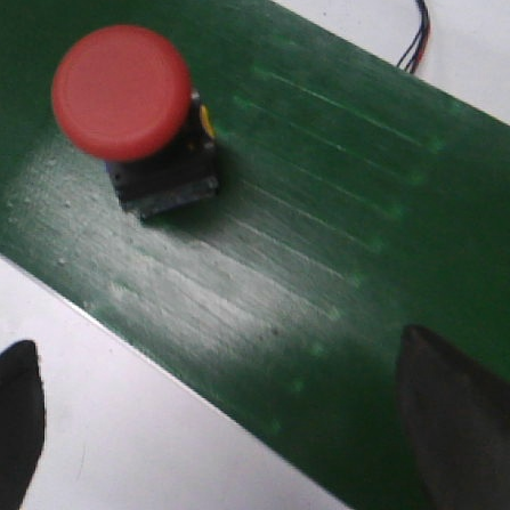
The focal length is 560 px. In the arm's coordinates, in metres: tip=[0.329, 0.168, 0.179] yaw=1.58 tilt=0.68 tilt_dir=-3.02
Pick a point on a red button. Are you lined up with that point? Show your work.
Red button: at (122, 88)
Where the gripper would land, going straight down: (246, 387)
Offset right in the picture ≈ -0.027 m
Offset up in the picture ≈ 0.078 m
Picture right, in the arm's axes = (cos(yaw), sin(yaw)) = (cos(1.58), sin(1.58)) = (-0.009, 1.000)
Picture up, in the arm's axes = (-sin(yaw), cos(yaw)) = (-1.000, -0.009)
Move = offset right × picture right + offset up × picture up = -0.027 × (-0.009, 1.000) + 0.078 × (-1.000, -0.009) = (-0.078, -0.028) m
Goal = tip + move = (0.329, 0.168) + (-0.078, -0.028) = (0.251, 0.140) m
Distance to move = √((-0.078)² + (-0.028)²) = 0.083 m
Lined up (within 0.02 m)? 0.083 ≥ 0.02, so no
